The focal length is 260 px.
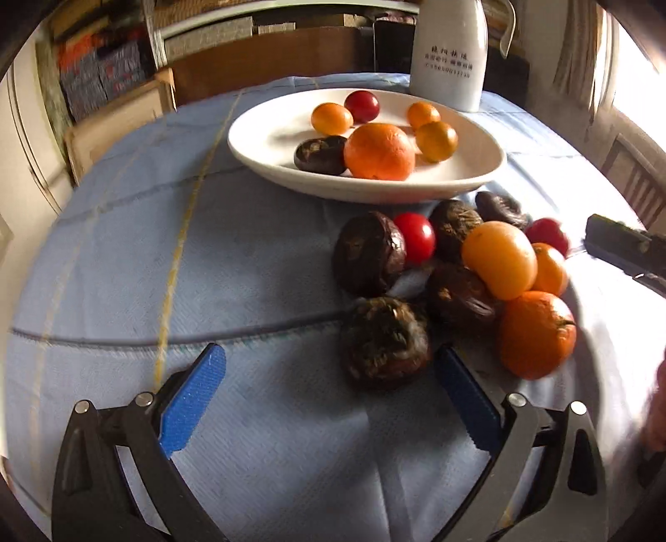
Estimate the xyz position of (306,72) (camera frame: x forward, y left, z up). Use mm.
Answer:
(851, 98, 871)

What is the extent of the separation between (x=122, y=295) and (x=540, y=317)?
24.8 centimetres

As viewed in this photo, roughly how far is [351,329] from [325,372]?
26mm

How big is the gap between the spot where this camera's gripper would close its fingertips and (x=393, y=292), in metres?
0.043

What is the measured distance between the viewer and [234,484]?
0.258 ft

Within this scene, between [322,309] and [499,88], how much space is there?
61.11 inches

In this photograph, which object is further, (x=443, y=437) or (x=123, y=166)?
(x=123, y=166)

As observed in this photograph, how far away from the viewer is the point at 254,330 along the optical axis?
0.125 m

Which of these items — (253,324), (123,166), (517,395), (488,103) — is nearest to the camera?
(517,395)

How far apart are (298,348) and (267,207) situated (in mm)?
109

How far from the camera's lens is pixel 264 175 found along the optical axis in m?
0.159

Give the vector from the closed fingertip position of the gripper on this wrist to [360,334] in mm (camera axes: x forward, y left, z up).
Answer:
(-30, -13, 11)

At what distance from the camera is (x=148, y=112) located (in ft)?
2.363

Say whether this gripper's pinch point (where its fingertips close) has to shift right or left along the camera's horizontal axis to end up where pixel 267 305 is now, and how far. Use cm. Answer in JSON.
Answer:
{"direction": "left", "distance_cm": 3.3}

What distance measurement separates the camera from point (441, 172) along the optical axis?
195mm

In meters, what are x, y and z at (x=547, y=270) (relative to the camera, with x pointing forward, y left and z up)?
(0.104, -0.121, 0.002)

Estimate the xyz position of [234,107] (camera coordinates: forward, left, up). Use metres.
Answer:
(0.357, 0.167, 0.293)

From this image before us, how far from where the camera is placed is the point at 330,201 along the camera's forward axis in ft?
0.593

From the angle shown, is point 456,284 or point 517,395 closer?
point 517,395

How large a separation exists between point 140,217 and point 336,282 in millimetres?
201

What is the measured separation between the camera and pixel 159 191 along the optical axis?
211 mm

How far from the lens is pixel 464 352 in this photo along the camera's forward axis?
4.45 inches

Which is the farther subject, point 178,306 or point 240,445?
point 178,306

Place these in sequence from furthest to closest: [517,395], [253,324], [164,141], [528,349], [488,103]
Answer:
[488,103] > [164,141] > [253,324] > [528,349] > [517,395]

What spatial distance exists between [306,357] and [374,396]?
3.6 cm

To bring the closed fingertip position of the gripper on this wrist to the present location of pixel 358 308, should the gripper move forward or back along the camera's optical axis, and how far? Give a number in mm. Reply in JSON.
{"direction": "back", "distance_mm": 23}

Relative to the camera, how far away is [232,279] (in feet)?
0.474
